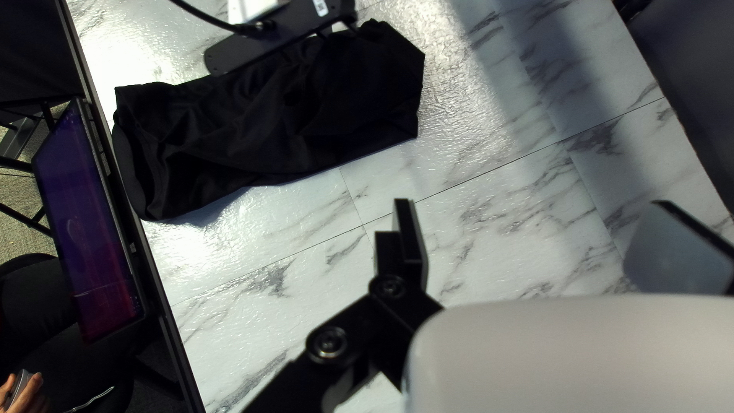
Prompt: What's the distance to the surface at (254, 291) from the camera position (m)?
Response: Roughly 0.580 m.

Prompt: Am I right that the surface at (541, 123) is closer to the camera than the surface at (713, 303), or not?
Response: no

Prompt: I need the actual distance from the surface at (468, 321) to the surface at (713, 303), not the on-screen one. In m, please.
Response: Straight line: 0.049 m.

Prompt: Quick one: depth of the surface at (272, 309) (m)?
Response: I'd estimate 0.576 m.

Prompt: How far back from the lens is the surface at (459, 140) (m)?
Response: Looks like 0.582 m.

